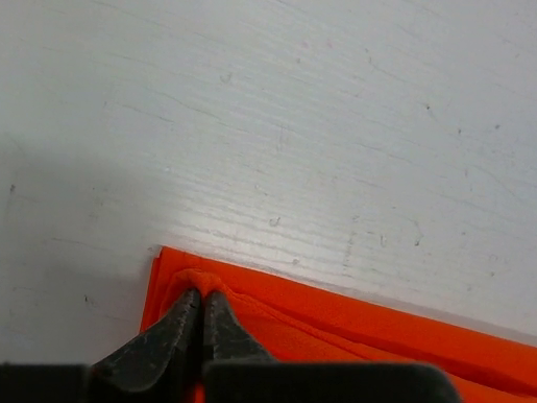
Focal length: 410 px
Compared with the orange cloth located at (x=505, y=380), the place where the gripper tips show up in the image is higher.
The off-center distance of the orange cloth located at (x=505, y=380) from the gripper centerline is 13.9 cm right.
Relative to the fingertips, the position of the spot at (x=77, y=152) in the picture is higher.
